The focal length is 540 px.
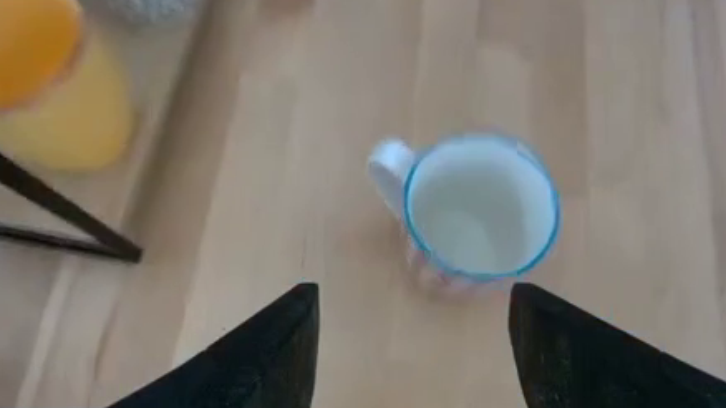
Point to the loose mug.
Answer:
(479, 211)

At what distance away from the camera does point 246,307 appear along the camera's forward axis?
37.2 centimetres

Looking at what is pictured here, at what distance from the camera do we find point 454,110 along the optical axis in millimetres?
433

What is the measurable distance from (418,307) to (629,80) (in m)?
0.265

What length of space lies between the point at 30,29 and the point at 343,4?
0.824 feet

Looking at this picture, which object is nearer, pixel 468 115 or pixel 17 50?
pixel 17 50

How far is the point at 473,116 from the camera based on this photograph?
0.431m

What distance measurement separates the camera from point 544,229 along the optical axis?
28.9 centimetres

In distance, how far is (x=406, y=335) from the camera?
1.213ft

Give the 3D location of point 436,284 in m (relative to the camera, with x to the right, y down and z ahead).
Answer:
(0.053, 0.057, 0.383)

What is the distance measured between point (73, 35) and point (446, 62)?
0.279 m

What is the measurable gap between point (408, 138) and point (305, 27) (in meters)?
0.133

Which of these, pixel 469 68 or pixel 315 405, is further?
pixel 469 68

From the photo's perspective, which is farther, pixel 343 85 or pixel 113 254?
pixel 343 85

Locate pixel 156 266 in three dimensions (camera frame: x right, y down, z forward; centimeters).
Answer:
(-14.7, 4.4, 38.0)

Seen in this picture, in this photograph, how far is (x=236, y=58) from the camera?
442 mm

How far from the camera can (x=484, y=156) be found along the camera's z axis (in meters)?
0.312

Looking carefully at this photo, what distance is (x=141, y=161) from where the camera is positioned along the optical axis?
359 mm
